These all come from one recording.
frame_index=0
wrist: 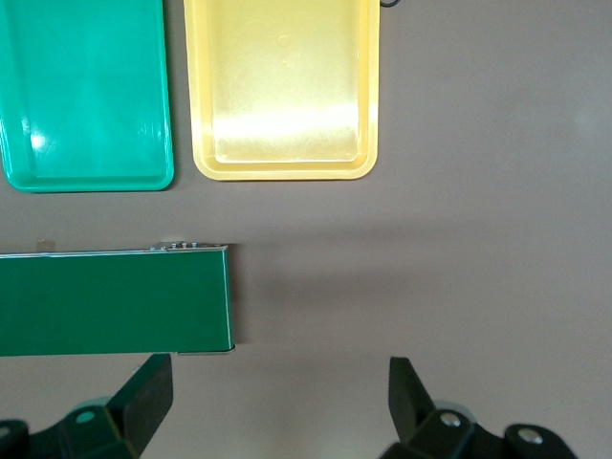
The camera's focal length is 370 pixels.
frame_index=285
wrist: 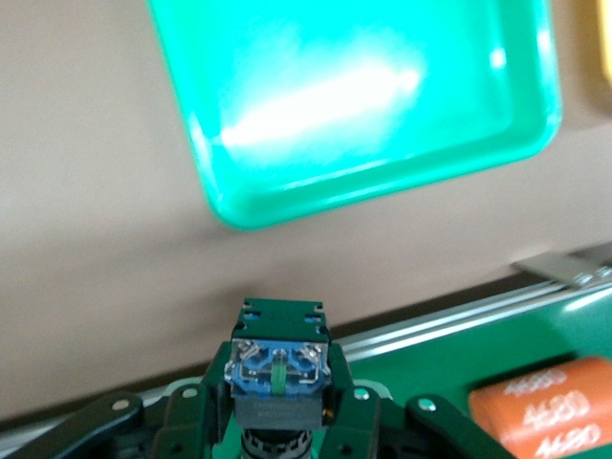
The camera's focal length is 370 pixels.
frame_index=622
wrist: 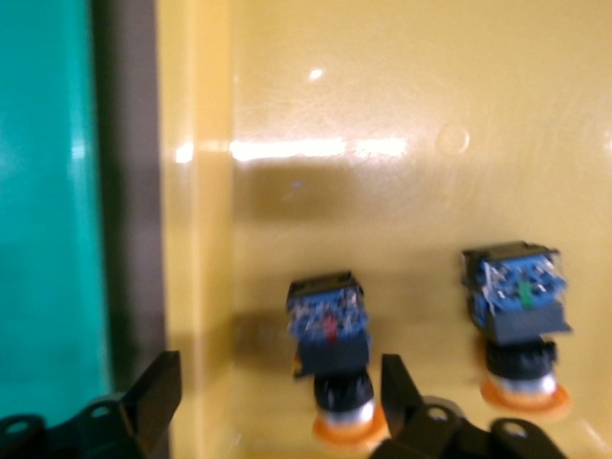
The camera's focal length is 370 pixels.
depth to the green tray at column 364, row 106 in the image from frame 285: 11 inches
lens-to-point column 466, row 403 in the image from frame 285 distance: 10 inches
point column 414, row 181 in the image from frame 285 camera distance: 10 inches
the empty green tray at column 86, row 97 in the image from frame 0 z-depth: 21 inches
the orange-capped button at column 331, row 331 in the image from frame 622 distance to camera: 7 inches
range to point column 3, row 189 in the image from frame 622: 7 inches
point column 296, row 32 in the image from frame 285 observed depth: 10 inches
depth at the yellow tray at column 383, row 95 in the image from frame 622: 7 inches
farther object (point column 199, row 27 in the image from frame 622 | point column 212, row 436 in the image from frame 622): Point column 212, row 436 in the image from frame 622
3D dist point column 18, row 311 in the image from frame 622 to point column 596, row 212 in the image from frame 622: 12 inches
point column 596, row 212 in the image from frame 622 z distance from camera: 7 inches
